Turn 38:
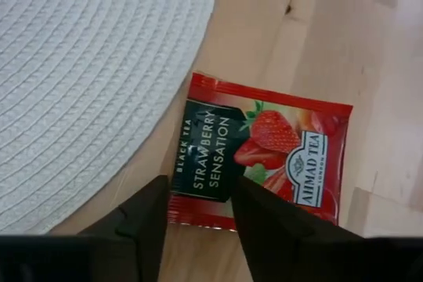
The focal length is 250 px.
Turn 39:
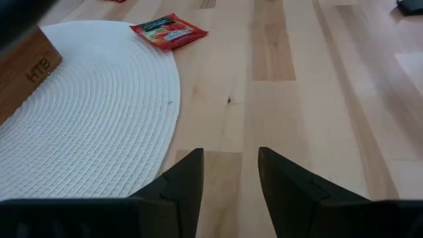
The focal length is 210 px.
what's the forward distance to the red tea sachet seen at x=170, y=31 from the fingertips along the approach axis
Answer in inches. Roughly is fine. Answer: About 7 inches, forward only.
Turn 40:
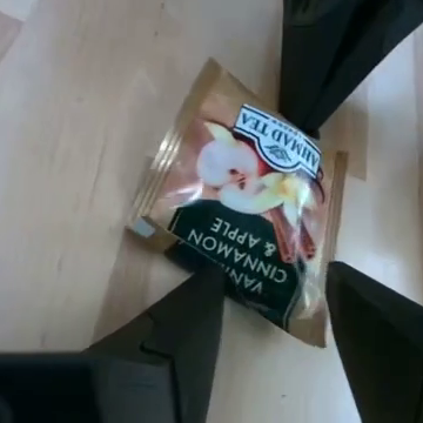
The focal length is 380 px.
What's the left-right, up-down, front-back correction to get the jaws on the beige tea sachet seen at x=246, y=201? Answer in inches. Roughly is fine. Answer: Approximately 0 inches left, 1 inch up and 0 inches forward.
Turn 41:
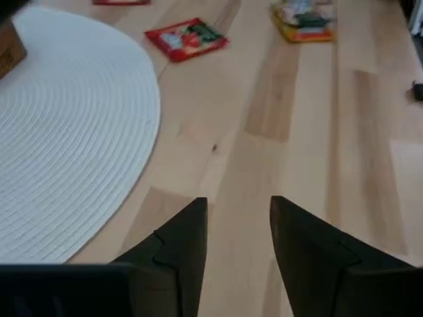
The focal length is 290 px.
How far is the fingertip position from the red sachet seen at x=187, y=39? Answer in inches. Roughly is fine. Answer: It measures 11 inches.
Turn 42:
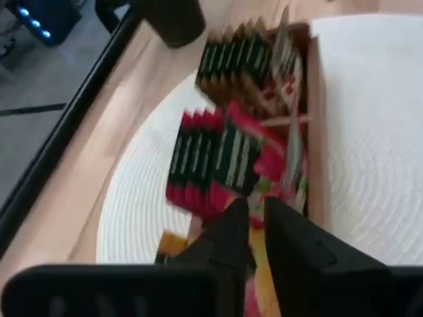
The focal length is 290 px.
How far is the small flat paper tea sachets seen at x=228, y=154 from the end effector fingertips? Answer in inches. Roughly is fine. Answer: The small flat paper tea sachets seen at x=228, y=154 is 2 inches away.
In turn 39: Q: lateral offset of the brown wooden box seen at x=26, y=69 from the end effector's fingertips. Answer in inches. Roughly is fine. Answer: Best guess: 8 inches left.
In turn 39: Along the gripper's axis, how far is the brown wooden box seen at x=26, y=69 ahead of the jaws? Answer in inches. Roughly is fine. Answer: About 5 inches, forward only.
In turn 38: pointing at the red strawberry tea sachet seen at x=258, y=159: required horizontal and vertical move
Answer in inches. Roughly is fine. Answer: It needs 1 inch right and 0 inches up.
